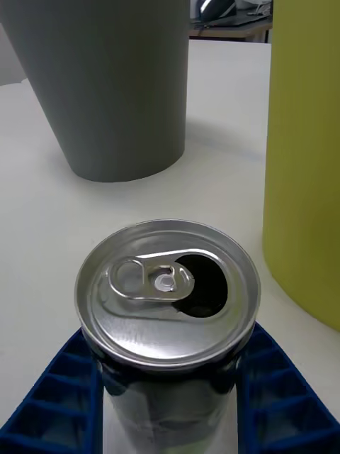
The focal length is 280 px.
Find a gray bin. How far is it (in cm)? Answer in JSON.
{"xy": [105, 85], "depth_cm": 24.9}
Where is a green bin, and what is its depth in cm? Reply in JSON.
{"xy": [308, 142], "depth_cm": 12.5}
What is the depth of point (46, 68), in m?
0.245
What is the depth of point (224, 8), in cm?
182.1
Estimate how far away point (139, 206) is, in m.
0.284
